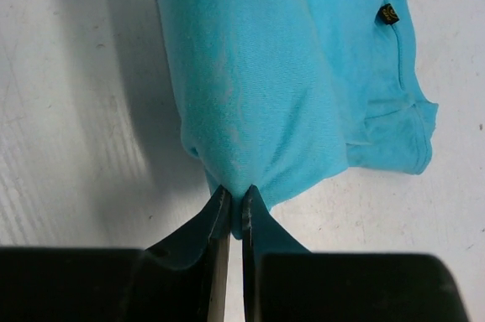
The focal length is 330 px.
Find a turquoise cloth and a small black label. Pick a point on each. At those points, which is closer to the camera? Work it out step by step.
Turquoise cloth: pixel (297, 90), depth ≈ 17.3 cm
Small black label: pixel (387, 13), depth ≈ 25.2 cm
Compare the depths: 17.3 < 25.2
Closer: turquoise cloth
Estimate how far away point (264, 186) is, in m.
0.165
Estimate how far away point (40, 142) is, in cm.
15.8
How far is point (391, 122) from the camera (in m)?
0.260
